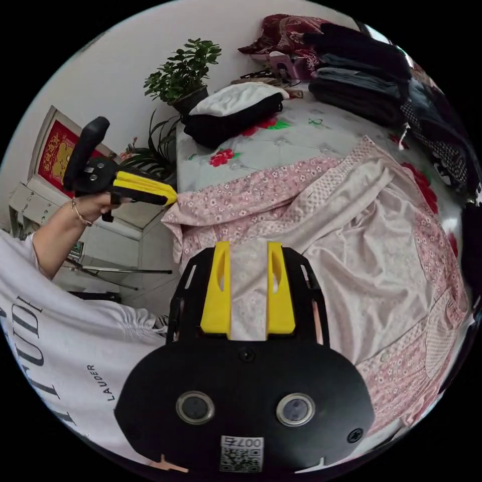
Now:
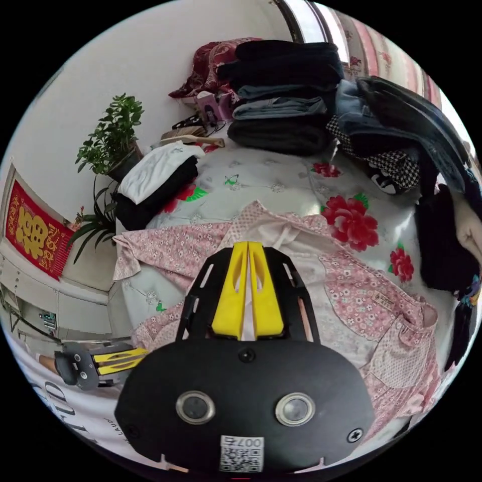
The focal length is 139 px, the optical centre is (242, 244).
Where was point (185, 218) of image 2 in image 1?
[268, 140]
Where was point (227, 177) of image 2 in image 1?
[311, 119]
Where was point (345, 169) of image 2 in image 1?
[413, 148]
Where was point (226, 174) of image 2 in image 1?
[310, 117]
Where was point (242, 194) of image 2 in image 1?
[328, 134]
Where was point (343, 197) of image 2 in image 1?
[413, 166]
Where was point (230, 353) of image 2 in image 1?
on the gripper
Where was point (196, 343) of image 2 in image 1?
on the gripper
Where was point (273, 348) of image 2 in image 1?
on the gripper
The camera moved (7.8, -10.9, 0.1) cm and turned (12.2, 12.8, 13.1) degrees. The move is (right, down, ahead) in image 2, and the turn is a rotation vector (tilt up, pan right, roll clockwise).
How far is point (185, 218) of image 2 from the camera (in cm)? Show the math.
Same point in image 1: (268, 140)
Lens distortion: too large to triangulate
Depth by eye ≈ 29.8 cm
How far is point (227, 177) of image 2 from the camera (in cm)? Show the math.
Same point in image 1: (311, 119)
Lens distortion: too large to triangulate
Depth by eye ≈ 32.6 cm
